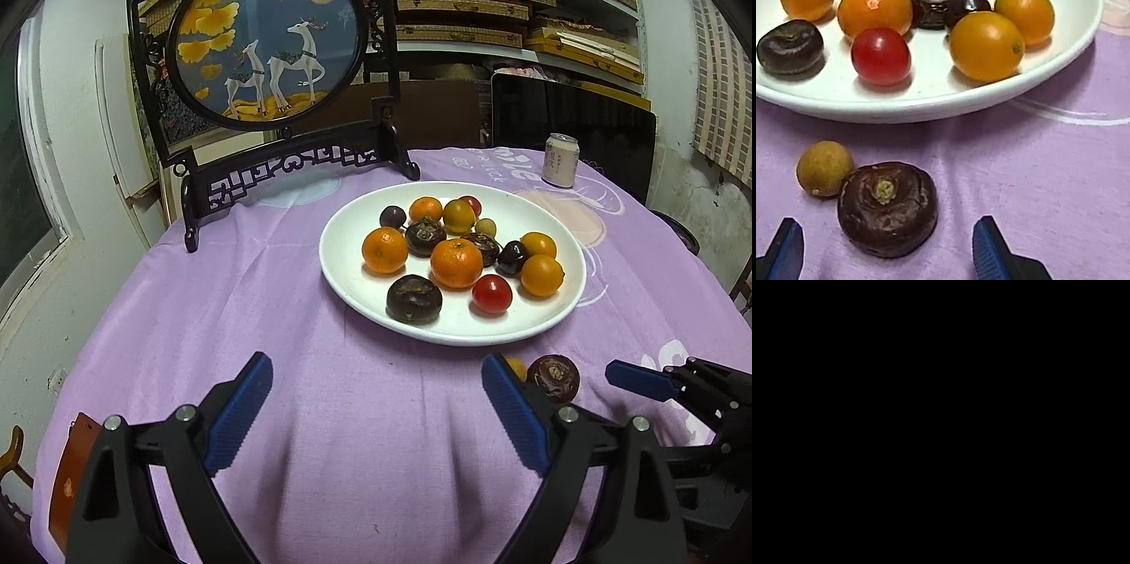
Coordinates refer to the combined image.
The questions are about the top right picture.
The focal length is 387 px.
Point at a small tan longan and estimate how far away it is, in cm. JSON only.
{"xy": [824, 168], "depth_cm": 16.0}
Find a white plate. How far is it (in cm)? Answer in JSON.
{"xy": [939, 101], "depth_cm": 15.1}
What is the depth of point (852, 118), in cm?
16.4
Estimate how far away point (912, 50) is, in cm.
22.5
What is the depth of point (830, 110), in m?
0.16
